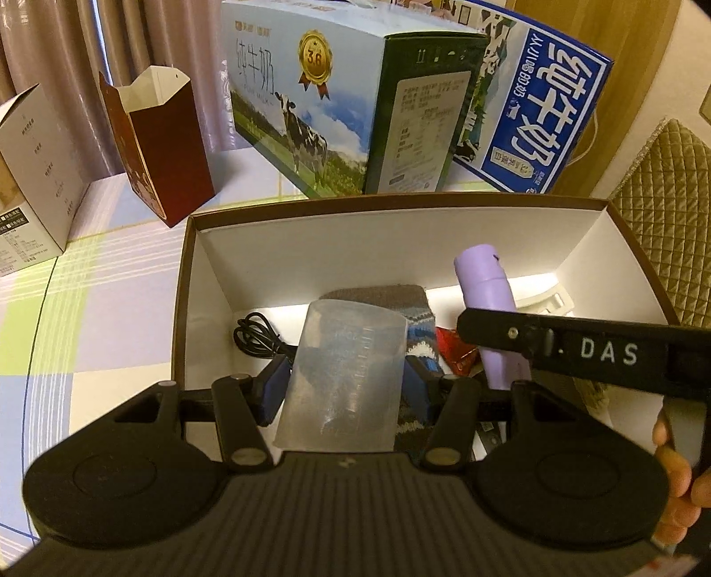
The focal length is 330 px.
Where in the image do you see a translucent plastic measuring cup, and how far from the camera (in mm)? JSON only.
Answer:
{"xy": [345, 375], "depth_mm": 136}

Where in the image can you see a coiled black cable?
[258, 331]

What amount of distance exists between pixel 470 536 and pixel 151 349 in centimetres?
28.2

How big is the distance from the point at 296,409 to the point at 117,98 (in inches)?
10.61

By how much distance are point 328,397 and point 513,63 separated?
36.8cm

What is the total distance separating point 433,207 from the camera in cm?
20.7

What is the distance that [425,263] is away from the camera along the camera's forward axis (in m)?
0.258

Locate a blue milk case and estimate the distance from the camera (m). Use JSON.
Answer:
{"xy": [542, 111], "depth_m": 0.281}

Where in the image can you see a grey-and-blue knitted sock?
(413, 311)

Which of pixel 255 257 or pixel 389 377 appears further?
pixel 255 257

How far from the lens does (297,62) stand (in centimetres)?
23.2

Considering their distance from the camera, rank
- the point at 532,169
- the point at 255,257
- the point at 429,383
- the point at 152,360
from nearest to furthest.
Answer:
1. the point at 429,383
2. the point at 255,257
3. the point at 152,360
4. the point at 532,169

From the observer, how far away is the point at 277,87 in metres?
0.277

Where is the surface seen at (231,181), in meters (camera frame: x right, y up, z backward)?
(-0.138, 0.119, -0.364)

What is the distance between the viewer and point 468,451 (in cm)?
6.0

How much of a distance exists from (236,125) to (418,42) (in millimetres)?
319

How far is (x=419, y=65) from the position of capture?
190 millimetres

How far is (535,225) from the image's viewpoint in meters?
0.239

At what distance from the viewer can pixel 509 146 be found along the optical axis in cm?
34.1

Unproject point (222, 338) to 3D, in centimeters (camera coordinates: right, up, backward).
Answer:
(-8.7, -4.0, -21.8)

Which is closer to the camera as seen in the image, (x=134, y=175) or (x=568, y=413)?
(x=568, y=413)

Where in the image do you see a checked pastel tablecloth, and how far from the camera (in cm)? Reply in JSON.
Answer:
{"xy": [89, 311], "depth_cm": 25.6}
